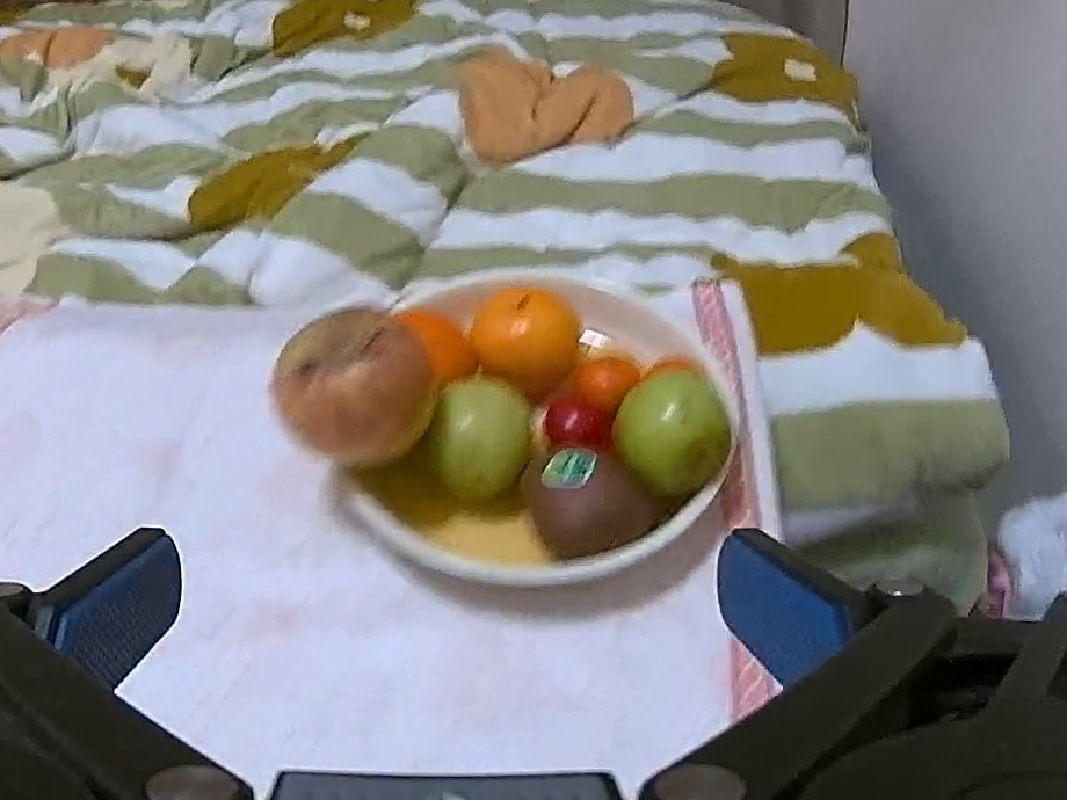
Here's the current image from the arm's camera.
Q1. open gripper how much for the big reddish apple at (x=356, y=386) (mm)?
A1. about 70 mm

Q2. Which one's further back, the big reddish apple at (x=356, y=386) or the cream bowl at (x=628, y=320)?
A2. the cream bowl

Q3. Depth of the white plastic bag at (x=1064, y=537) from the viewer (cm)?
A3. about 63.3 cm

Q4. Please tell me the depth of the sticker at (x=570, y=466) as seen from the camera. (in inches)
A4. about 14.6 in

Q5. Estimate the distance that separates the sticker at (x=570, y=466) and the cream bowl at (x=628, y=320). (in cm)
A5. about 12.8 cm

